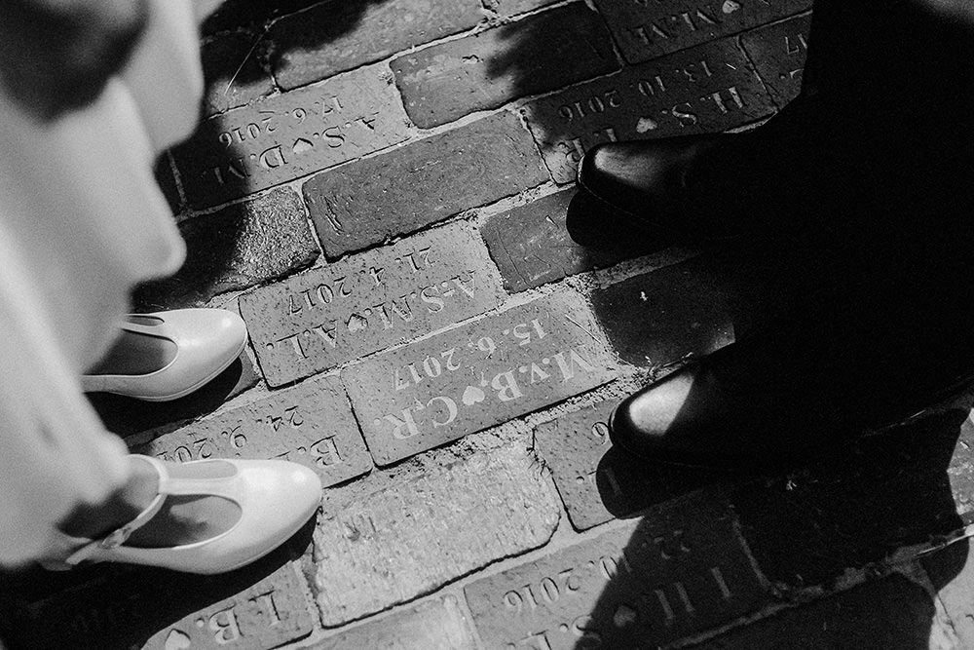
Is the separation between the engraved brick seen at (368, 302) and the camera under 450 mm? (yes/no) No
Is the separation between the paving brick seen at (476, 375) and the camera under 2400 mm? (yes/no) Yes
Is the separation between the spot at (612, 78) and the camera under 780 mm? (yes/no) No
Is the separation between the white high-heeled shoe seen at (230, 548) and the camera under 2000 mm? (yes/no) Yes
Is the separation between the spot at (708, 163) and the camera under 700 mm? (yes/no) No
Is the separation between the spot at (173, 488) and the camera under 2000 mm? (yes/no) Yes
